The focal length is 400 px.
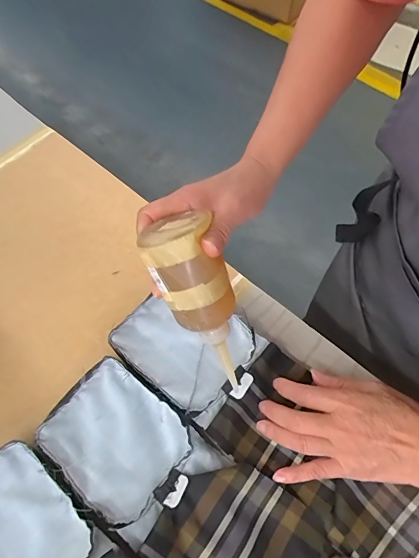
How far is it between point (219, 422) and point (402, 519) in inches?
7.28

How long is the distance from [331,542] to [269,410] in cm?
12.5

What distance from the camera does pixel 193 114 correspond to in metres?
2.460

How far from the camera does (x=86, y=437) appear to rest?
1.246 ft

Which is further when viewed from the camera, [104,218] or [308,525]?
[104,218]

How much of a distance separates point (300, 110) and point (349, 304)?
0.284 meters

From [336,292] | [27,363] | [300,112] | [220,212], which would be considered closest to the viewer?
[220,212]

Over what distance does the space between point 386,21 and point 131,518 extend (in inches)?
19.99

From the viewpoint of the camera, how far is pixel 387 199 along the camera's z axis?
467 mm

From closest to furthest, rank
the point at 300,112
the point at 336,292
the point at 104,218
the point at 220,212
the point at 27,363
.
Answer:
1. the point at 220,212
2. the point at 300,112
3. the point at 27,363
4. the point at 104,218
5. the point at 336,292

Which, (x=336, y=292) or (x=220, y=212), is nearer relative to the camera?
(x=220, y=212)

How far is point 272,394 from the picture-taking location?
0.416m

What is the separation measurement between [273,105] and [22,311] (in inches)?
13.74

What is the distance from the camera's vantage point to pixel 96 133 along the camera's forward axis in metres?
1.514

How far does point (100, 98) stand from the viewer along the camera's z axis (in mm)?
1913

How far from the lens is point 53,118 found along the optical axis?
1.494 meters

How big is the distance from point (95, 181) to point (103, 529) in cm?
41.6

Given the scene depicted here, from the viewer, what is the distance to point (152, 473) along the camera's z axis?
364 millimetres

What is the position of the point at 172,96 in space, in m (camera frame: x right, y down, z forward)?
(-0.218, -1.065, 2.361)

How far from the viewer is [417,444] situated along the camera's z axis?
1.086ft

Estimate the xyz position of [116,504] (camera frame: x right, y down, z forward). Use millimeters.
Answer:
(-84, 202, 350)

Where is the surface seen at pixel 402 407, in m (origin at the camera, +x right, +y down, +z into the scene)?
(0.167, 0.112, 0.348)

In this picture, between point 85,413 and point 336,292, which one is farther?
point 336,292
